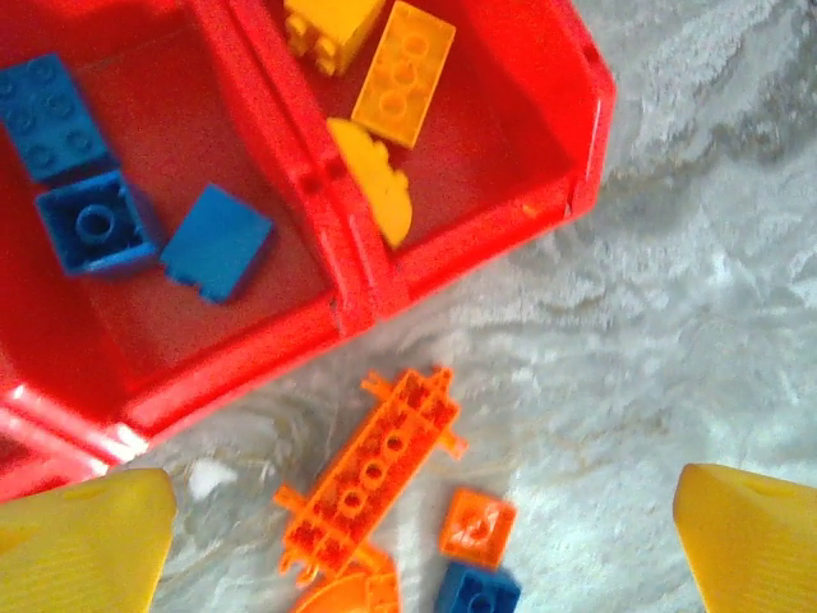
what vertical direction in the picture gets the gripper closer to the yellow brick at <392, 105>, down or up?
A) down
B) up
B)
Which sideways direction should the gripper take to line up with the small orange square at <478, 526>?
A) left
B) right
B)
The blue brick at <60, 146> vs. the blue cube at <472, 590>: which is farther from the gripper fingertips?
A) the blue cube
B) the blue brick
B)
Seen in the photo, is the yellow brick at <392, 105> positioned left or right of the blue brick at <60, 146>?
A) right
B) left
A)
